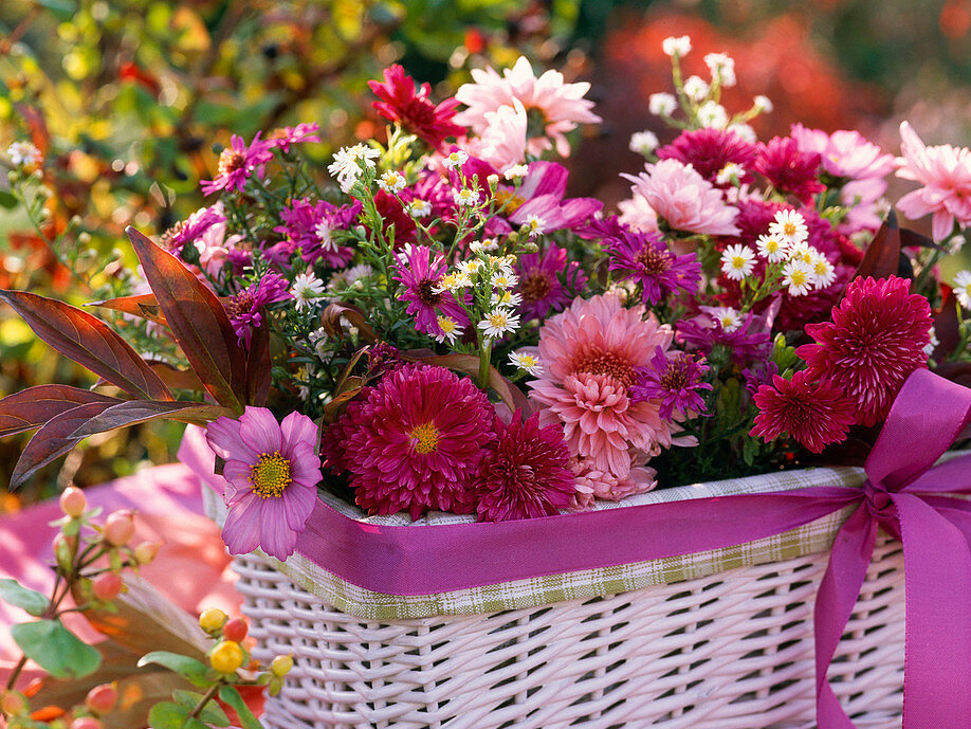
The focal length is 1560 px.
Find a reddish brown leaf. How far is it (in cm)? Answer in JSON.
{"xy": [195, 323], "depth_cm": 73.8}
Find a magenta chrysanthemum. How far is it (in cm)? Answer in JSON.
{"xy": [411, 441], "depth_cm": 70.4}
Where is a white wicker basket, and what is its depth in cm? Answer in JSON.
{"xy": [597, 679], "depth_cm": 76.0}
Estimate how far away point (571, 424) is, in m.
0.742
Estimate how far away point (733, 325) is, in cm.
79.1
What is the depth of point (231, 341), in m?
0.744
